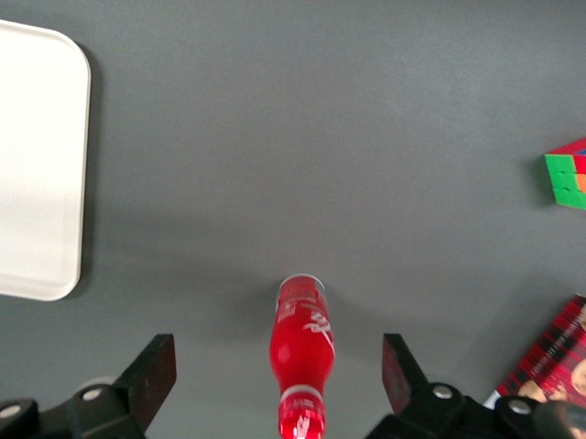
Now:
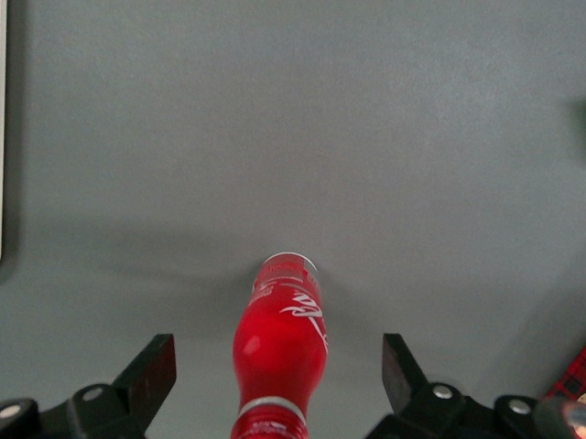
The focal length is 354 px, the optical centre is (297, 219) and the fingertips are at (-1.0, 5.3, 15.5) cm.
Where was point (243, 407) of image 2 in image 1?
[283, 393]
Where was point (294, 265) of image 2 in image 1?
[308, 287]
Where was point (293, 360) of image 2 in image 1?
[312, 362]
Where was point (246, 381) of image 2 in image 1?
[282, 377]
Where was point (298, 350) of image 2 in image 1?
[315, 355]
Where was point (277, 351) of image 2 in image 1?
[301, 356]
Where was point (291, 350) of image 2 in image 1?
[311, 355]
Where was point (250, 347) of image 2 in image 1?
[282, 354]
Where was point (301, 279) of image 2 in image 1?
[314, 299]
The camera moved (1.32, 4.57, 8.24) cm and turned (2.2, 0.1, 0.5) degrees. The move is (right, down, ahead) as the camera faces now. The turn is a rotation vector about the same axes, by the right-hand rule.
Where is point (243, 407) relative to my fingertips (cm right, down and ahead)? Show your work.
Same point in image 1: (283, 393)
Lens distortion: small
With the camera's turn undone = (283, 393) rotated by (-2.2, -0.1, -0.5) degrees = (284, 410)
Shift in x = 284 - 243 = 41 px
Pixels from centre = 284 - 297 = -13 px
Depth = (focal length * move right - pixels from centre * move ahead) / shift = (354 * 1.32 - (-13) * 8.24) / 41 = (467.28 - (-107.12)) / 41 = 574.4 / 41 = 14.0 cm
Right of the camera = (x - centre x) * depth / focal length = (243 - 297) * 14.0 / 354 = -2.1 cm
Down from the camera = (y - centre y) * depth / focal length = (407 - 219) * 14.0 / 354 = 7.4 cm
Offset = (right, down, depth) - fingertips = (-2.1, 7.4, 14.0) - (-1.0, 5.3, 15.5) = (-1.1, 2.1, -1.5) cm
Between the fingers? no
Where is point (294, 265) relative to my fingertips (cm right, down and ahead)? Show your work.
Same point in image 1: (308, 287)
Lens distortion: small
With the camera's turn undone = (308, 287) rotated by (-2.2, -0.1, -0.5) degrees = (308, 301)
Shift in y = 301 - 265 = 36 px
Pixels from centre = 301 - 219 = 82 px
Depth = (focal length * move down - pixels from centre * move ahead) / shift = (354 * 4.57 - 82 * 8.24) / 36 = (1617.78 - 675.68) / 36 = 942.1 / 36 = 26.2 cm
Right of the camera = (x - centre x) * depth / focal length = (294 - 297) * 26.2 / 354 = -0.2 cm
Down from the camera = (y - centre y) * depth / focal length = (265 - 219) * 26.2 / 354 = 3.4 cm
Offset = (right, down, depth) - fingertips = (-0.2, 3.4, 26.2) - (-1.0, 5.3, 15.5) = (0.8, -1.9, 10.7) cm
Between the fingers? no
